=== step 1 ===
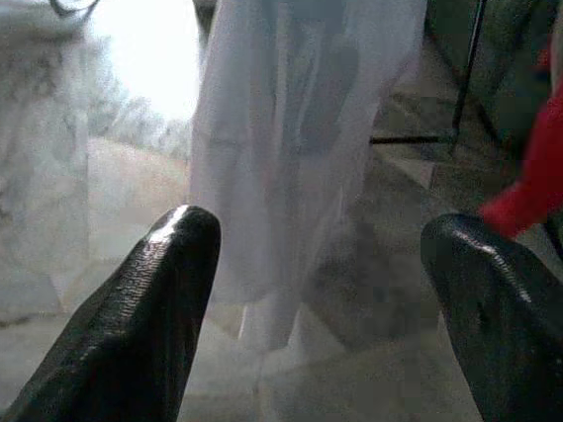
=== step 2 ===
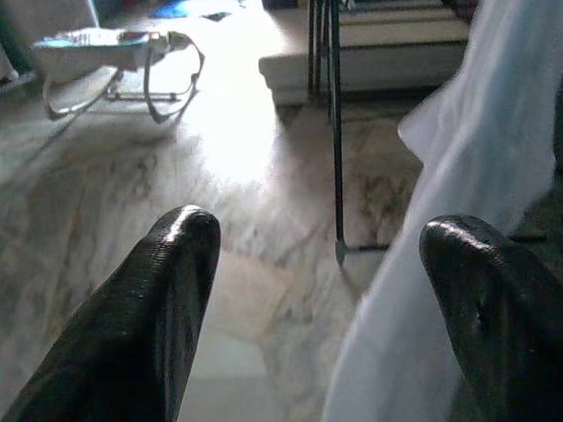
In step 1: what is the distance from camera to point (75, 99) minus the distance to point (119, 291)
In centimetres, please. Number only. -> 108.6
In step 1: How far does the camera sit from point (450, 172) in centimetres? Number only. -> 102.9
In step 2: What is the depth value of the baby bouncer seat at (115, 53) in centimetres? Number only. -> 132.9
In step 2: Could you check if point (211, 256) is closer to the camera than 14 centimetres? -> yes
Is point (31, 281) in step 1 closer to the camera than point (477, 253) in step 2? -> no
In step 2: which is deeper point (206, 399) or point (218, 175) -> point (218, 175)
